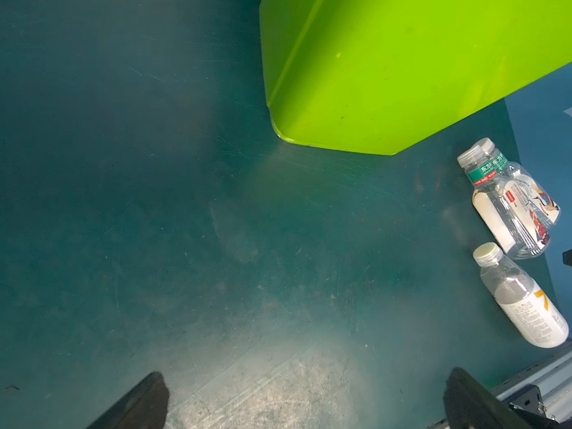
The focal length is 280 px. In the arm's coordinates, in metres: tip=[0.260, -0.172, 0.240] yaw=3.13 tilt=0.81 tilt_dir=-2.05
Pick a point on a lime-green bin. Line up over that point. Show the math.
Lime-green bin: pixel (397, 39)
Going straight down, the gripper lands at: (209, 321)
Gap right in the image ≈ 0.094 m
Gap up in the image ≈ 0.198 m
Image right, in the arm's axes = (cos(yaw), sin(yaw)) = (cos(3.13), sin(3.13)) = (-1.000, 0.012)
Image up, in the arm's axes = (-sin(yaw), cos(yaw)) = (-0.012, -1.000)
Move = gap right · image right + gap up · image up = 0.094 · (-1.000, 0.012) + 0.198 · (-0.012, -1.000) = (-0.096, -0.197) m
Goal = tip + move = (0.260, -0.172) + (-0.096, -0.197) = (0.164, -0.369) m
Length of the move = √((-0.096)² + (-0.197)²) = 0.219 m
Lined up before moving (within 0.02 m)? 0.219 ≥ 0.02, so no
